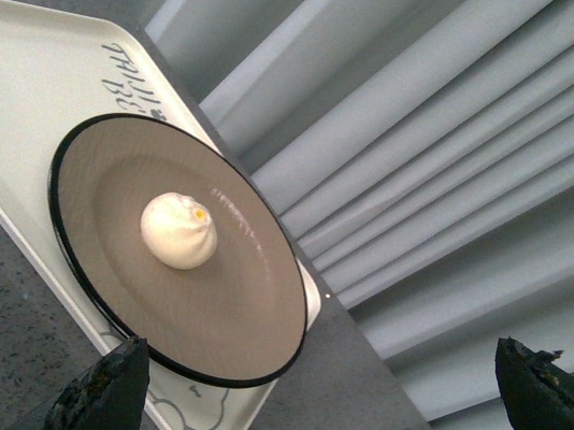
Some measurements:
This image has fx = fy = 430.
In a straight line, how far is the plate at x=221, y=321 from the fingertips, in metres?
Looks like 0.218 metres.
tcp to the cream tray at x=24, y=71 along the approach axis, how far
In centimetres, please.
About 29.3 centimetres, forward only.
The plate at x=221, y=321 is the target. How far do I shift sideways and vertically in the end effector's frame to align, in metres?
To line the gripper up with the plate at x=221, y=321 in its own frame, it should move 0.050 metres left and 0.128 metres down.
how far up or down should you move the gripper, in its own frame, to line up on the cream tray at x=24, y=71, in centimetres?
The gripper's vertical error to the cream tray at x=24, y=71, expressed in its own frame, is 2.7 centimetres up.
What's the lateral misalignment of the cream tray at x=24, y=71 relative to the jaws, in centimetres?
Roughly 21.4 centimetres left for the cream tray at x=24, y=71.
